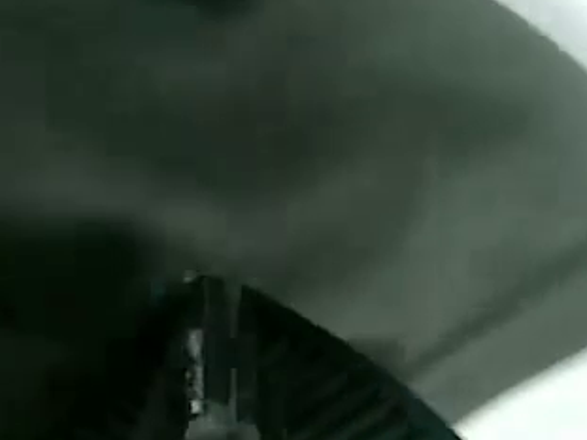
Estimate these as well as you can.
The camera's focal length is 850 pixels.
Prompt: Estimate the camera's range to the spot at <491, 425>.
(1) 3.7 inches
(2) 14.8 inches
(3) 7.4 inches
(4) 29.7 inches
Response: 3

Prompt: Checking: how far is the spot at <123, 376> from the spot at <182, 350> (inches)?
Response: 0.5 inches.

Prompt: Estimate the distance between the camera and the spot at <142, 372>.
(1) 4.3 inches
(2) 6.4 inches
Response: 1

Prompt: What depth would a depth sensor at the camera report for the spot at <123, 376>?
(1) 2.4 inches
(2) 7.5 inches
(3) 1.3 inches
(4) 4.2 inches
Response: 4

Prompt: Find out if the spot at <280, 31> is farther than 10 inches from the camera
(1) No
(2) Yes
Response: 1

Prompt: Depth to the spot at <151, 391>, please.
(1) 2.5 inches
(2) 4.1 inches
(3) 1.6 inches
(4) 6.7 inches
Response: 2

